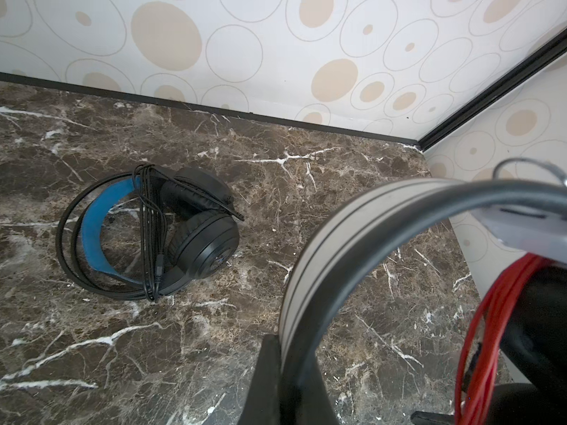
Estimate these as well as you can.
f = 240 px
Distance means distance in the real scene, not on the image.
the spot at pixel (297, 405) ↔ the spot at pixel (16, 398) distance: 38 centimetres
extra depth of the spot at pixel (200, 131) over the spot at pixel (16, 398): 20 centimetres
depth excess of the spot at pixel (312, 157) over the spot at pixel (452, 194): 49 centimetres
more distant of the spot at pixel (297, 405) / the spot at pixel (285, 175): the spot at pixel (285, 175)
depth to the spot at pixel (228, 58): 44 centimetres
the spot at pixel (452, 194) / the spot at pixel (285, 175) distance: 45 centimetres
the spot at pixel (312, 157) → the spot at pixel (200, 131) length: 25 centimetres
